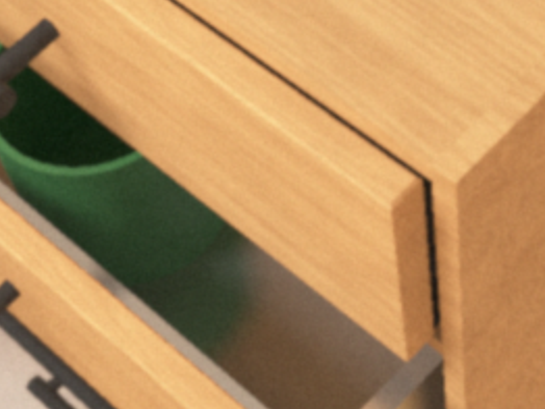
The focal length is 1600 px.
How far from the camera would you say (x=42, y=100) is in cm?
63.0

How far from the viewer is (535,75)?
0.41m

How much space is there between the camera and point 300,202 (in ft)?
1.48

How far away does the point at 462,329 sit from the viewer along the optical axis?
465mm

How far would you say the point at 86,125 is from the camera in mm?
662

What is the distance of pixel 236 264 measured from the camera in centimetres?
62.5
